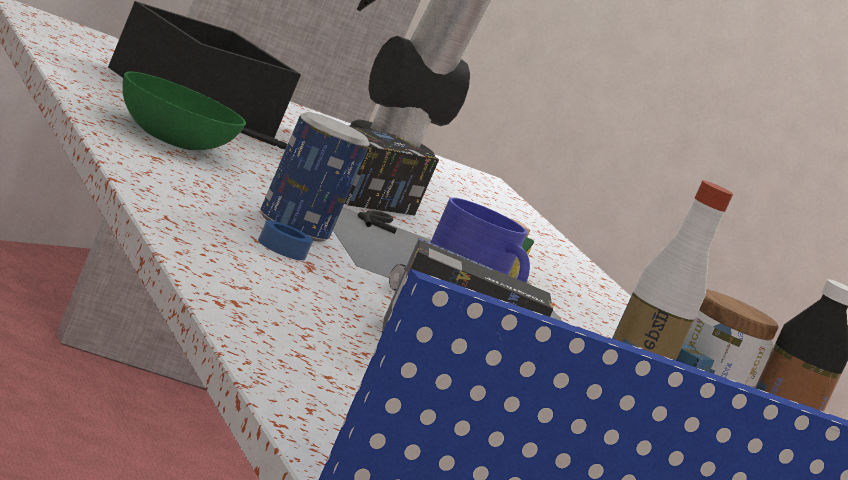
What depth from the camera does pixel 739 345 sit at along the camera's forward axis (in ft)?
7.875

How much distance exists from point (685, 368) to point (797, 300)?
4.161 m

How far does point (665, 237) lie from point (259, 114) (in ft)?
10.363

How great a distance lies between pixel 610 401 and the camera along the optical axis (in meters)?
1.761

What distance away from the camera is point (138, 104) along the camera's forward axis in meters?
2.721

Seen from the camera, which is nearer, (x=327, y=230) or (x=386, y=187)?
(x=327, y=230)

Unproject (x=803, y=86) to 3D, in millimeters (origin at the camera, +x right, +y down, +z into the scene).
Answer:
(849, -344, 5909)

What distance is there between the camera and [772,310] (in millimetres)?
5915

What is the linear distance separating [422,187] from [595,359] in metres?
1.196

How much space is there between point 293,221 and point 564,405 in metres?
0.854

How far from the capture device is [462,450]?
1740mm

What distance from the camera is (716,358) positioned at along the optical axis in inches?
94.61

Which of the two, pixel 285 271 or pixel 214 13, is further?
pixel 214 13

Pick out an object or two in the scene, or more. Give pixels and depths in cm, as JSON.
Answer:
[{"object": "bowl", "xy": [179, 113], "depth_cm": 270.4}]

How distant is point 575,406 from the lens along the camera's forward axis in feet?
5.755

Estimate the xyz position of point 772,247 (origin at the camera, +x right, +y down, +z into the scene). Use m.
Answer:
(0.782, 0.017, 5.925)

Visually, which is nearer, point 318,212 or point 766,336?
point 766,336

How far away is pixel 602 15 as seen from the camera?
6.188 meters
